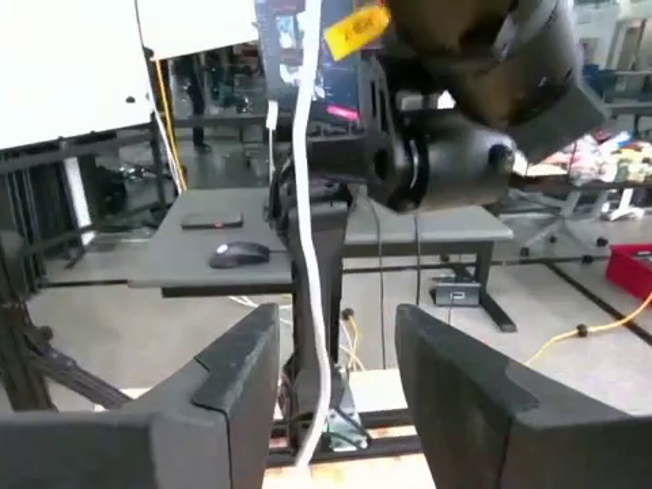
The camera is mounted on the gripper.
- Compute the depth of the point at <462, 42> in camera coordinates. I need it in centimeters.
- About 16.2 cm.
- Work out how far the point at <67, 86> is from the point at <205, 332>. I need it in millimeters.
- Straight line: 1640 mm.
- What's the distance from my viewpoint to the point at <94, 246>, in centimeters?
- Depth: 317.8 cm.
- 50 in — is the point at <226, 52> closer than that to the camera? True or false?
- False.
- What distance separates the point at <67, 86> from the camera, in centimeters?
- 243.4 cm from the camera.
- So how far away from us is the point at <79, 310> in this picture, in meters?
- 2.394 m or so.
